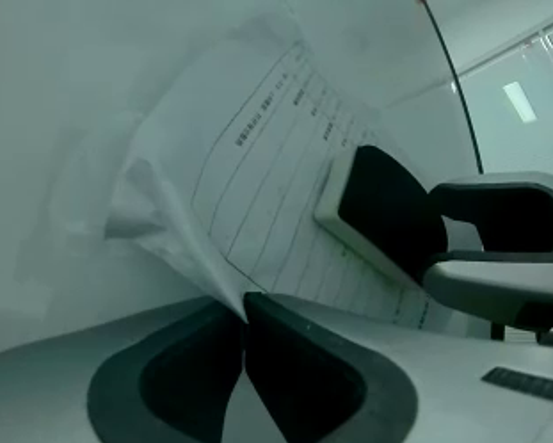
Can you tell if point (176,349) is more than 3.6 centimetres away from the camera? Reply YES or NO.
YES.
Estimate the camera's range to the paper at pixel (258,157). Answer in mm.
~142 millimetres.
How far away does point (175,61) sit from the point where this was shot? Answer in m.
~0.119 metres.
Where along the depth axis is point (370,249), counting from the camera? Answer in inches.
~6.5 inches.
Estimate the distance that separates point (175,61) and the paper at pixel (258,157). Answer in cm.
~7.0 centimetres.
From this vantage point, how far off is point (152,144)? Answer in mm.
~117 millimetres.
